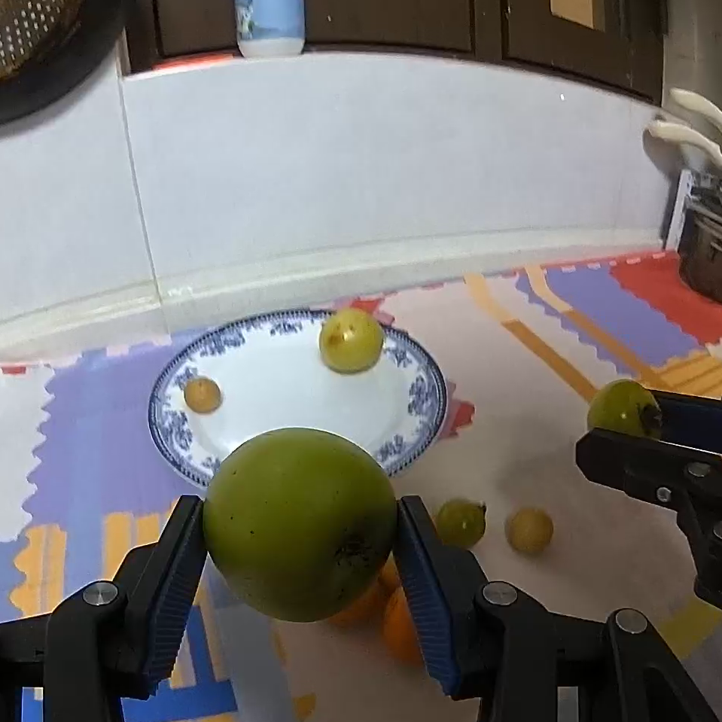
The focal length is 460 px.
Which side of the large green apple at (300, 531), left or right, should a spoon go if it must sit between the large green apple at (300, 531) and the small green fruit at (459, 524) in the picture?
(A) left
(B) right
B
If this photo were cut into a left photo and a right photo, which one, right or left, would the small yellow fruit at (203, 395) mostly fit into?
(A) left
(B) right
A
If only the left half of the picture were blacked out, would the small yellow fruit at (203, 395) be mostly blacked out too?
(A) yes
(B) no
A
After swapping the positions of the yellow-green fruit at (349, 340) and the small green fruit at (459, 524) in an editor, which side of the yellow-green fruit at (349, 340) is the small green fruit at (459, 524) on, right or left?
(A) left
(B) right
A
